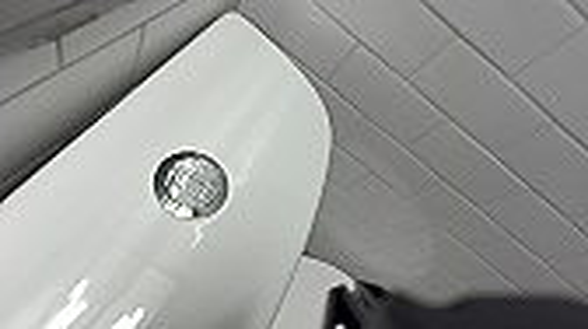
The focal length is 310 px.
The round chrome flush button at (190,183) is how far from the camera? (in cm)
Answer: The round chrome flush button at (190,183) sits about 24.7 cm away.
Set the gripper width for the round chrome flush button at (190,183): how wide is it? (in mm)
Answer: 53 mm, roughly.
